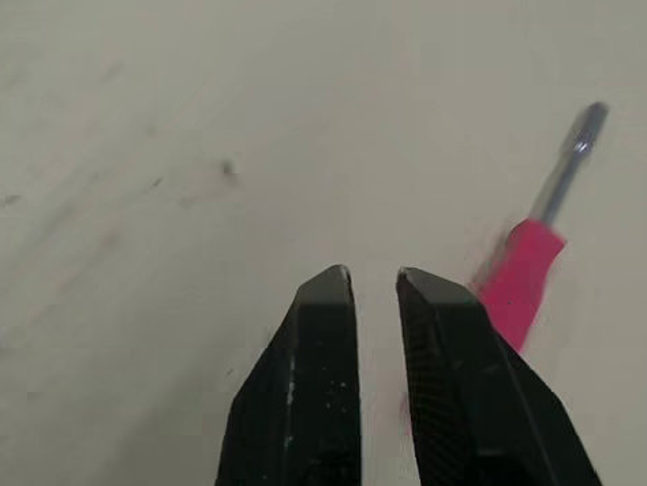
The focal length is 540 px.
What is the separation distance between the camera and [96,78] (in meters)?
0.196

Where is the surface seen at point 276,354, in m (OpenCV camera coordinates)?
(-0.006, 0.015, 0.072)

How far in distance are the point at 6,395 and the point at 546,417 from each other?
0.475 feet

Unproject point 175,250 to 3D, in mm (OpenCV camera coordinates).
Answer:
(-49, 3, 176)

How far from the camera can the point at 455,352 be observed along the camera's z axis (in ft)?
0.224

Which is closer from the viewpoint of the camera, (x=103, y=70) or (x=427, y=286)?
(x=427, y=286)

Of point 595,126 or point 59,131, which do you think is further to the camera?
point 595,126

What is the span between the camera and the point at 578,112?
0.240 metres

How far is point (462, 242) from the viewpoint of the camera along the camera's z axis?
198 millimetres

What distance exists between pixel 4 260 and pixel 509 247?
166mm

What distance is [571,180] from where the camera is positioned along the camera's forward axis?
22.1 cm

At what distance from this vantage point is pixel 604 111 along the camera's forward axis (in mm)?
241

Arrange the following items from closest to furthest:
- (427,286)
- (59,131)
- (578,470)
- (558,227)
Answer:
(578,470) → (427,286) → (59,131) → (558,227)

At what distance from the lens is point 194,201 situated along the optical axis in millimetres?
184

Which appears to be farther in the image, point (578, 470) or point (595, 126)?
point (595, 126)

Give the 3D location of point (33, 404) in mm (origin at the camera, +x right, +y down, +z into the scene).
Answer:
(-81, 45, 149)

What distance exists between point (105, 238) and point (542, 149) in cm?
17.7

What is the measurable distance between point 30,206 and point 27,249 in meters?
0.015

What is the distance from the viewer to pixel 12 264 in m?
0.163

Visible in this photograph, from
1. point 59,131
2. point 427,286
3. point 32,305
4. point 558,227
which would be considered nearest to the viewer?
point 427,286

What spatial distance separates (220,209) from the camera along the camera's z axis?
18.5 centimetres

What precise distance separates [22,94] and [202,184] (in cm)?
7.0
